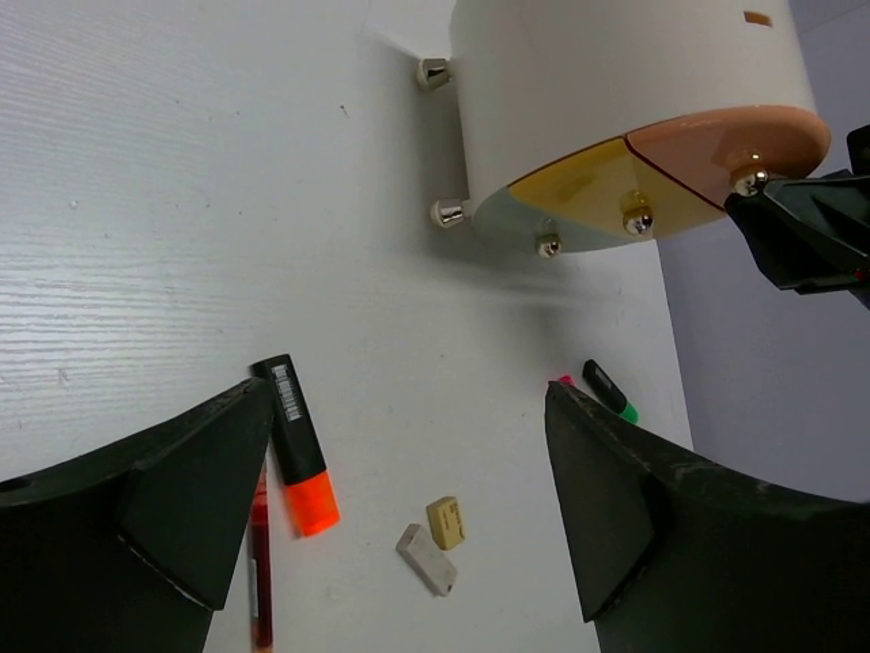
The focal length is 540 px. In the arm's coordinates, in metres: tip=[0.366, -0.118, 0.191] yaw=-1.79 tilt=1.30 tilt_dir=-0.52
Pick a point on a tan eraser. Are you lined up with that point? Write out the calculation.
Tan eraser: at (415, 547)
Going straight down, the gripper lands at: (160, 434)
Offset right in the picture ≈ 0.172 m
Offset up in the picture ≈ -0.064 m
Picture right, in the arm's axes = (cos(yaw), sin(yaw)) = (cos(-1.79), sin(-1.79)) = (-0.217, -0.976)
Picture up, in the arm's axes = (-sin(yaw), cos(yaw)) = (0.976, -0.217)
Move = offset right × picture right + offset up × picture up = 0.172 × (-0.217, -0.976) + (-0.064) × (0.976, -0.217) = (-0.100, -0.154) m
Target = tip + move = (0.366, -0.118) + (-0.100, -0.154) = (0.266, -0.272) m
Distance to move = √((-0.100)² + (-0.154)²) = 0.184 m
Lined up (within 0.02 m)? 0.184 ≥ 0.02, so no
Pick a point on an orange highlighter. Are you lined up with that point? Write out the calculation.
Orange highlighter: at (309, 495)
Going straight down, the gripper lands at: (160, 434)
Offset right in the picture ≈ 0.081 m
Offset up in the picture ≈ -0.030 m
Picture right, in the arm's axes = (cos(yaw), sin(yaw)) = (cos(-1.79), sin(-1.79)) = (-0.217, -0.976)
Picture up, in the arm's axes = (-sin(yaw), cos(yaw)) = (0.976, -0.217)
Move = offset right × picture right + offset up × picture up = 0.081 × (-0.217, -0.976) + (-0.030) × (0.976, -0.217) = (-0.047, -0.073) m
Target = tip + move = (0.366, -0.118) + (-0.047, -0.073) = (0.319, -0.191) m
Distance to move = √((-0.047)² + (-0.073)²) = 0.087 m
Lined up (within 0.02 m)? 0.087 ≥ 0.02, so no
